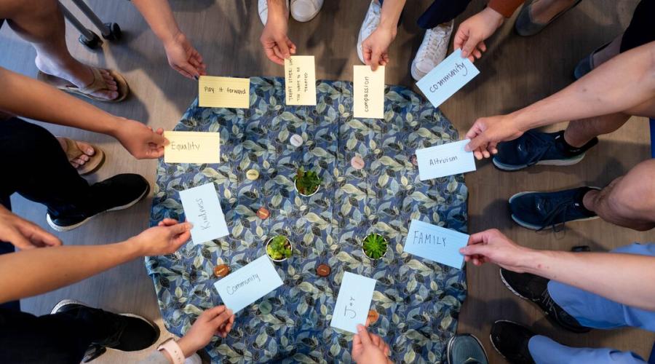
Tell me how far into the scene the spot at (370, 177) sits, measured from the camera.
41.3 in.

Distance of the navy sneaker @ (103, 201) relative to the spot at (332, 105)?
23.9 in.

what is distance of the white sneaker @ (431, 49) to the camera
43.7 in.

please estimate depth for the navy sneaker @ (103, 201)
40.3 in.

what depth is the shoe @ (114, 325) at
38.4 in.

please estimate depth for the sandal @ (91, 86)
42.5 in.

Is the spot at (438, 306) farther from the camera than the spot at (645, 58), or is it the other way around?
The spot at (438, 306).

